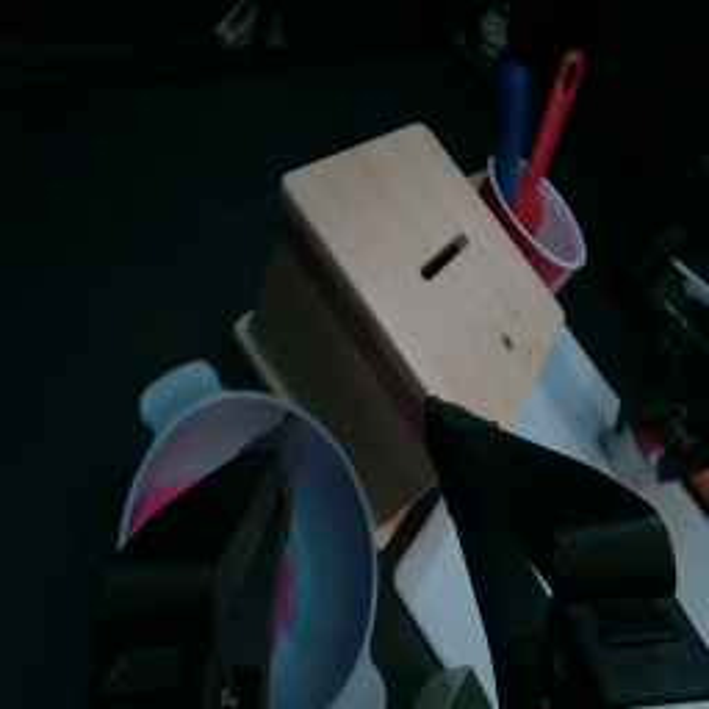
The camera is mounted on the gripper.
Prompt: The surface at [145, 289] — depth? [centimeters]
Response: Maybe 27.7 cm.

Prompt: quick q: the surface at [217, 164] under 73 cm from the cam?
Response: Yep.

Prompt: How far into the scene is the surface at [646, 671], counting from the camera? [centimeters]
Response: Depth: 6.4 cm.

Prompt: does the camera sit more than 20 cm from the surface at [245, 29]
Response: Yep.

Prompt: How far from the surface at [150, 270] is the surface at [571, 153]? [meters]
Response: roughly 0.773 m

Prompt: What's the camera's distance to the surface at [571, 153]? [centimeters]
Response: Depth: 79.0 cm.

